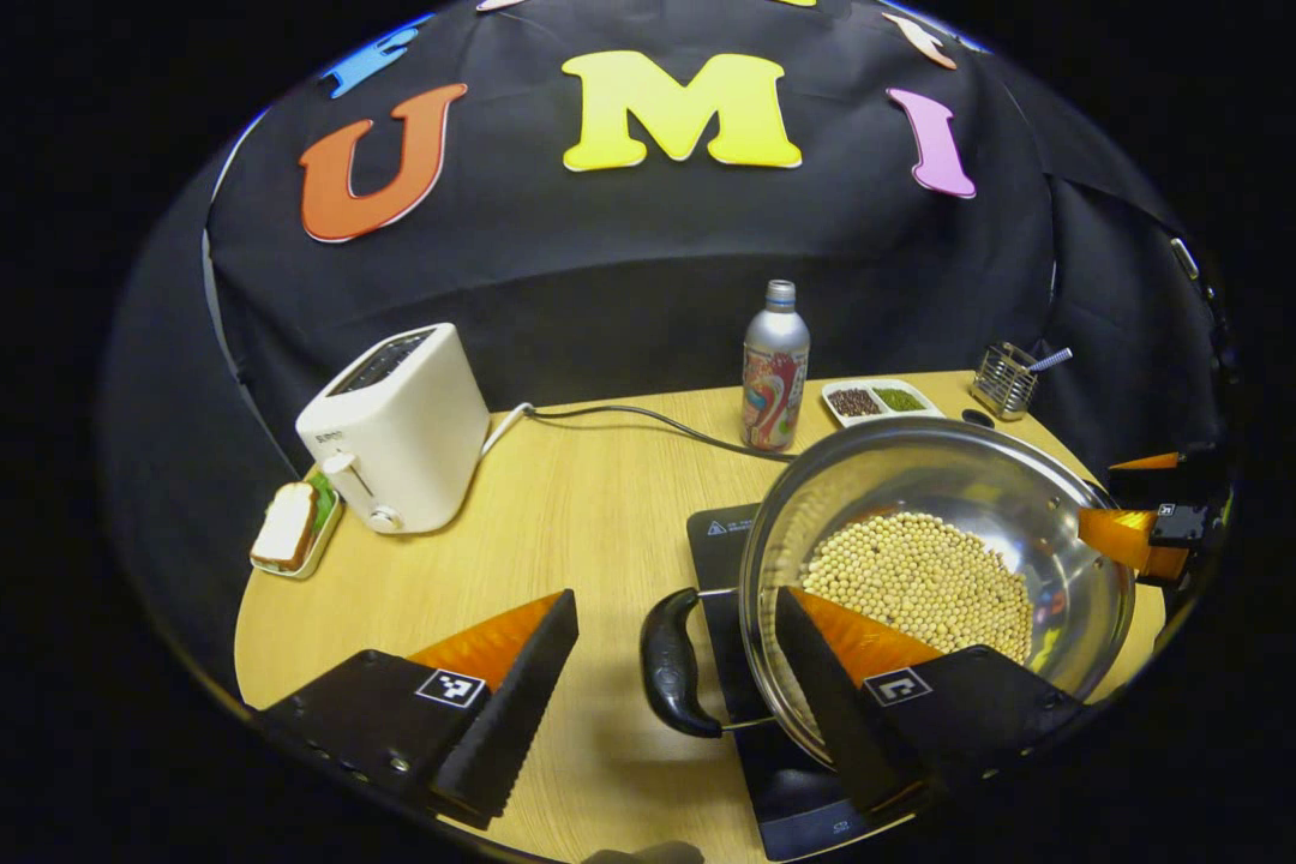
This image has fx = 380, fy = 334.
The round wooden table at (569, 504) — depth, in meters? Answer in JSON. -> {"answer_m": 0.311}
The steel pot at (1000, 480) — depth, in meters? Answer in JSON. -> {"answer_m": 0.195}
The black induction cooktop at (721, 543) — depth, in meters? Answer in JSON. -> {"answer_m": 0.238}
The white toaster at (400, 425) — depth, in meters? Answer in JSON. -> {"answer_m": 0.224}
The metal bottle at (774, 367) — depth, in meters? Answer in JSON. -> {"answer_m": 0.308}
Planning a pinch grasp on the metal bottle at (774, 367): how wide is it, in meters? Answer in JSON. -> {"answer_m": 0.056}
